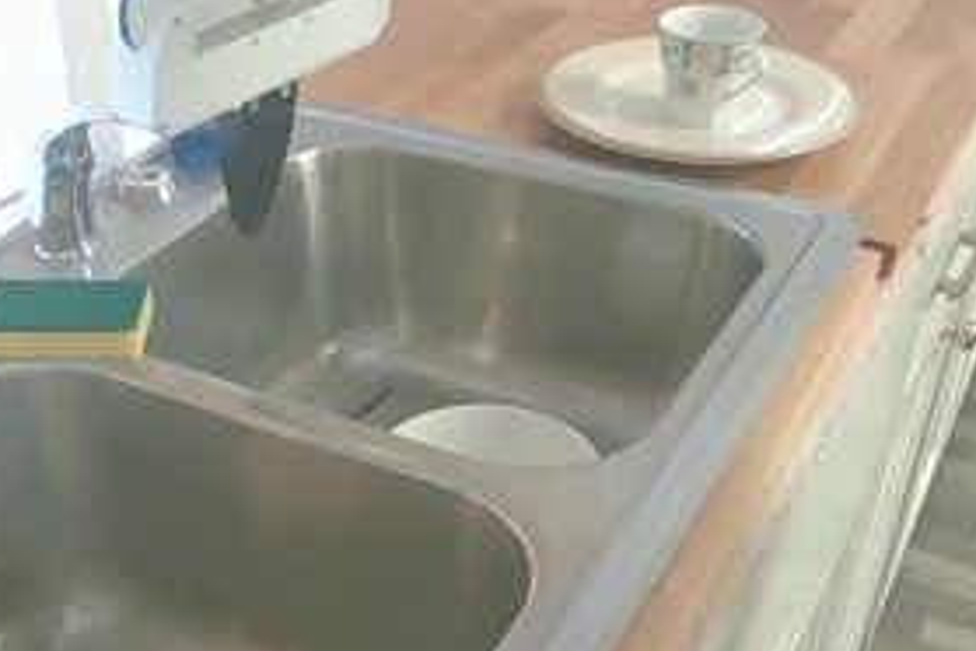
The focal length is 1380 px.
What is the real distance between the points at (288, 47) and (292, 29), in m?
0.01
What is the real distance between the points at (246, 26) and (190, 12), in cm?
5.1
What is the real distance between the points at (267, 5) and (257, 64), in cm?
3.2
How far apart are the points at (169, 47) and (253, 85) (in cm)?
7.7
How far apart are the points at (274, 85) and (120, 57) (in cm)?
11.2
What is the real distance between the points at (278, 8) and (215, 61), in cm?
5.5
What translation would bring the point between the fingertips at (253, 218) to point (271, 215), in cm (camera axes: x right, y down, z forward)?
1.1, -0.1, -0.6
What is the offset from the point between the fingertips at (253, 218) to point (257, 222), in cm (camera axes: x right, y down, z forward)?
0.3, 0.4, -1.4
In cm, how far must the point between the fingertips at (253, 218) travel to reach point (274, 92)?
8.7
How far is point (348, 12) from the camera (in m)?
0.81
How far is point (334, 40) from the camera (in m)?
0.81
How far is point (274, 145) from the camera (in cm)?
82.1
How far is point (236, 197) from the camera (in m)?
0.84
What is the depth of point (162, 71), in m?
0.71
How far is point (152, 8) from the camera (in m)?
0.70
